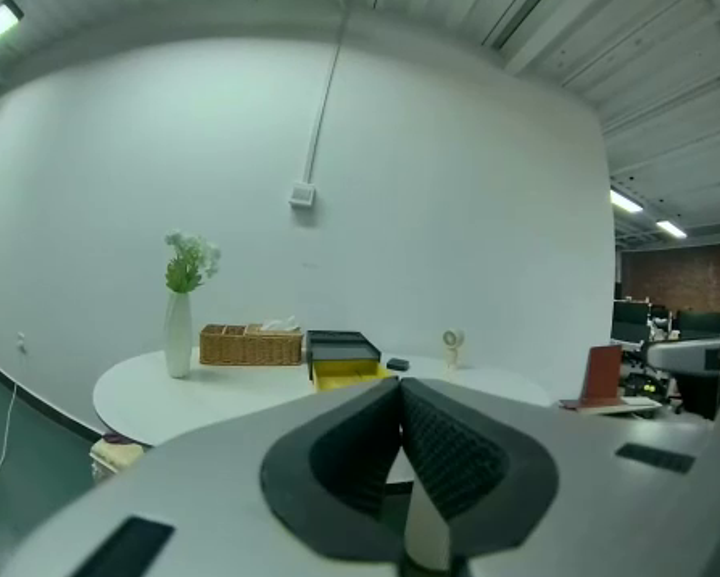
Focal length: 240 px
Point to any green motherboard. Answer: green motherboard not found
